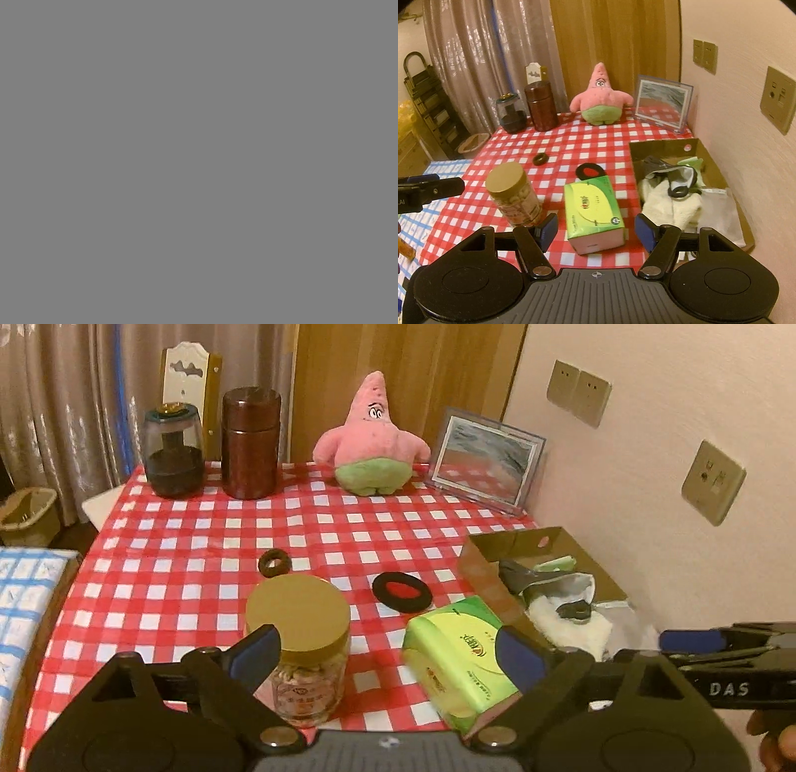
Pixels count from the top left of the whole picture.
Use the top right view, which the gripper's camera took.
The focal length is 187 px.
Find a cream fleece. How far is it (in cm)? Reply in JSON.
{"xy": [669, 204], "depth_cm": 32.9}
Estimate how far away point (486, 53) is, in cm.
129.7
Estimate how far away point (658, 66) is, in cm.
65.6
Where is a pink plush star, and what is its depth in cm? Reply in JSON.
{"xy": [600, 99], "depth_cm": 63.5}
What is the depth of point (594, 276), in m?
0.059
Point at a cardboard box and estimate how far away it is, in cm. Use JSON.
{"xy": [661, 147], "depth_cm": 50.0}
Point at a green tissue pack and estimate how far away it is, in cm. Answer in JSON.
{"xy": [594, 206], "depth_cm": 33.2}
